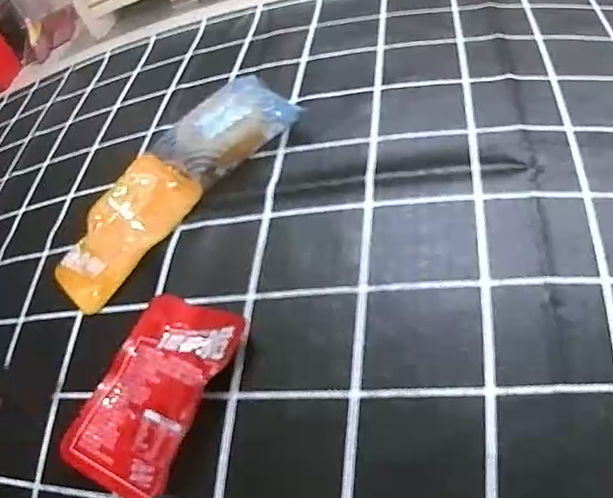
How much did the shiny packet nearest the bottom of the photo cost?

The photo can't show what it cost.

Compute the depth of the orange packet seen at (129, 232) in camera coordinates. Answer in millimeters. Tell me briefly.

Roughly 289 millimeters.

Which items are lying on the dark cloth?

Red, orange and clear-blue packets

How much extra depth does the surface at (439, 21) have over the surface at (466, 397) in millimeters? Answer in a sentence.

The surface at (439, 21) is farther by 159 millimeters.

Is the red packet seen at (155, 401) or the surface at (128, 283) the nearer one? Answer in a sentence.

It's the red packet seen at (155, 401).

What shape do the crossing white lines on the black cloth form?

Squares

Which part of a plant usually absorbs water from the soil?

The roots

